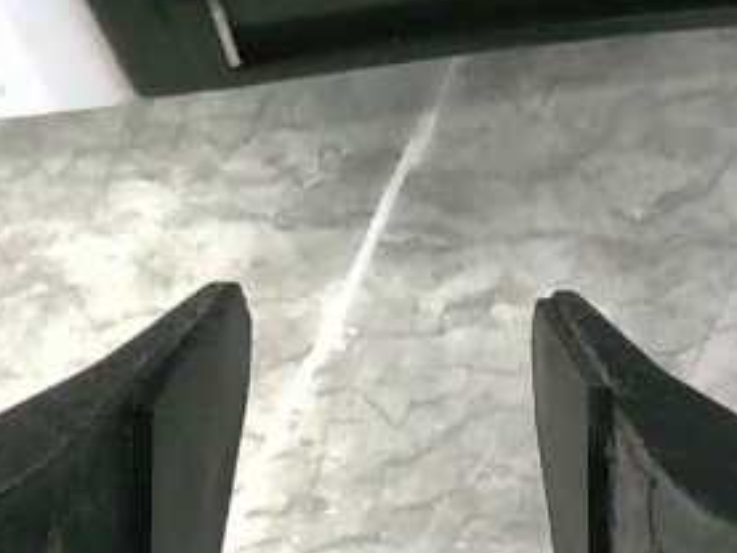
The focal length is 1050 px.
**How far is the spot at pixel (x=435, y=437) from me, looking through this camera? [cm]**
It's about 19.9 cm away.

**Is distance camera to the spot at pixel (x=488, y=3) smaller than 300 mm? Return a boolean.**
True

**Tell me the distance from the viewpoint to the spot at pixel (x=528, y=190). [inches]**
Maybe 7.3 in.

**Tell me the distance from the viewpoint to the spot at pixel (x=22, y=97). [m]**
0.153 m from the camera.

